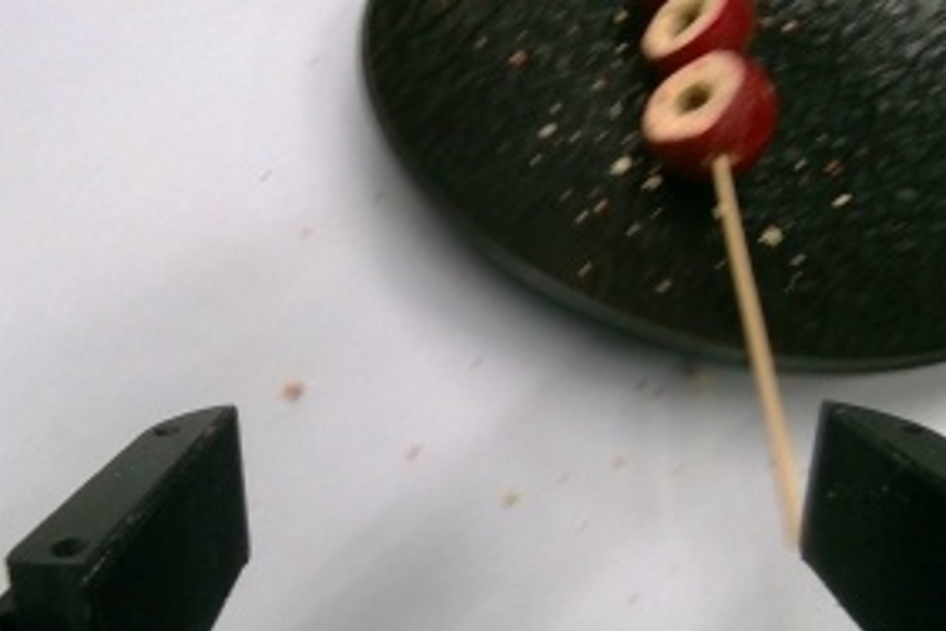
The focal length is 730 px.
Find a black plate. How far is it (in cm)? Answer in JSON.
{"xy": [927, 186], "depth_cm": 19.9}
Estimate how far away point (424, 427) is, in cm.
16.8
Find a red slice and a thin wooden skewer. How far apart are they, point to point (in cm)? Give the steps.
Red slice: at (709, 112), depth ≈ 18.1 cm
Thin wooden skewer: at (746, 286), depth ≈ 17.1 cm
Offset across the image ≈ 4.6 cm
Depth offset = 18.1 - 17.1 = 1.0 cm
Total distance = √(offset across the image² + depth offset²) = √(4.6² + 1.0²) = 4.7 cm
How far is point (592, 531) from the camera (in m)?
0.158
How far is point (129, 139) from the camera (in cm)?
20.5
